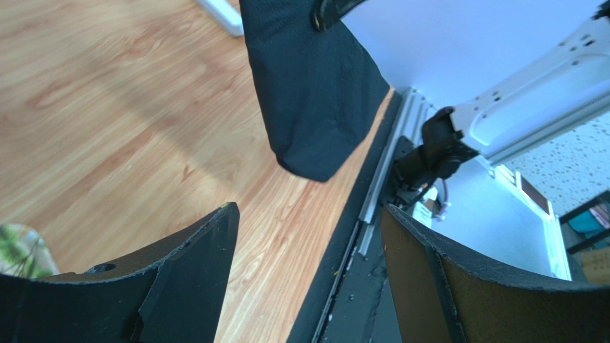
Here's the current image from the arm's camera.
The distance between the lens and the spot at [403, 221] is 118 mm.
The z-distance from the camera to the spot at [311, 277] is 393 mm.
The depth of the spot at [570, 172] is 2085 mm.
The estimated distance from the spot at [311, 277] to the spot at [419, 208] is 273 mm.
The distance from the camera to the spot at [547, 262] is 729 mm.
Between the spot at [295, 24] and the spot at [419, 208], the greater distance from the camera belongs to the spot at [419, 208].
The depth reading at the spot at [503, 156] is 785 mm.
